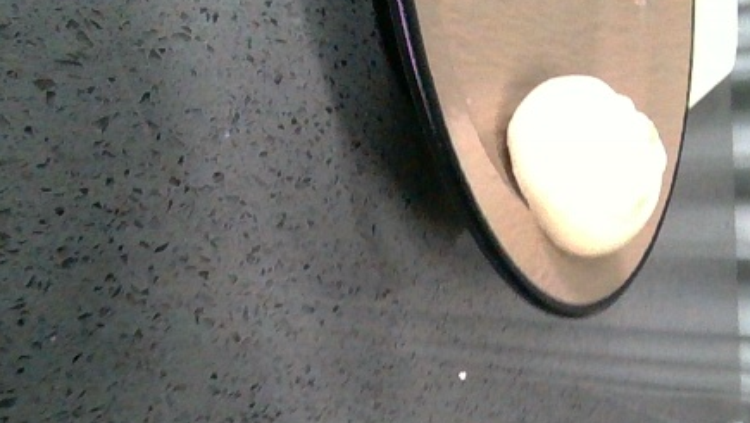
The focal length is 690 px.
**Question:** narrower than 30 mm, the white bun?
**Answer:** Nope.

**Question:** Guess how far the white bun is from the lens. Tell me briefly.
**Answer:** 198 mm.

